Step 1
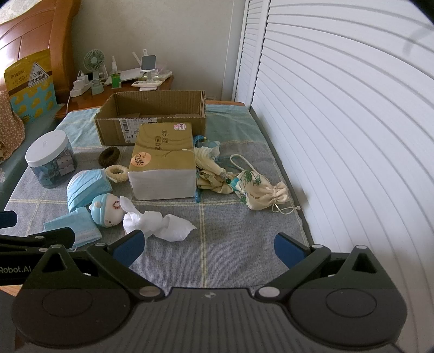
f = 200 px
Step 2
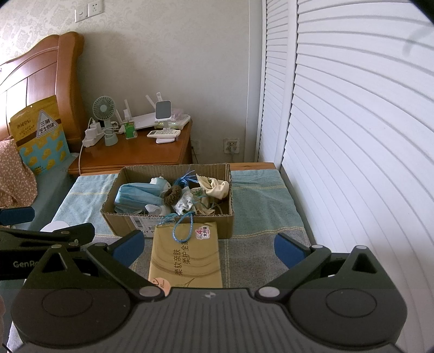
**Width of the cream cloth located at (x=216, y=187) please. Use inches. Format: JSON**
{"result_in": 1.3}

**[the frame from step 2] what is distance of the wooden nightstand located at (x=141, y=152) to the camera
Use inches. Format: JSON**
{"result_in": 28.0}

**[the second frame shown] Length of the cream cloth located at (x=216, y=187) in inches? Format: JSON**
{"result_in": 2.1}

